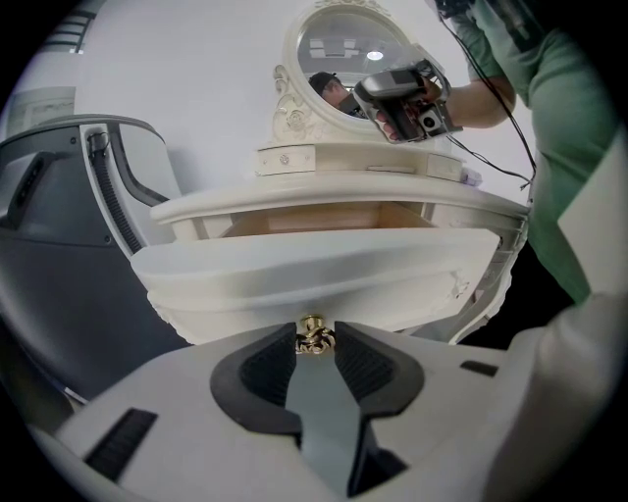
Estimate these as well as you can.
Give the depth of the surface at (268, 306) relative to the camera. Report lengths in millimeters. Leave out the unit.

107

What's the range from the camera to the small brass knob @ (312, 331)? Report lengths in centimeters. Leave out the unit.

10.5

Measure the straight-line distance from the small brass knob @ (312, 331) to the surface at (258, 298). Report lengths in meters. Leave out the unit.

0.048

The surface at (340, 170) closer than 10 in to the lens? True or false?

false

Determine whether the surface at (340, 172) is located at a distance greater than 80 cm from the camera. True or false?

false

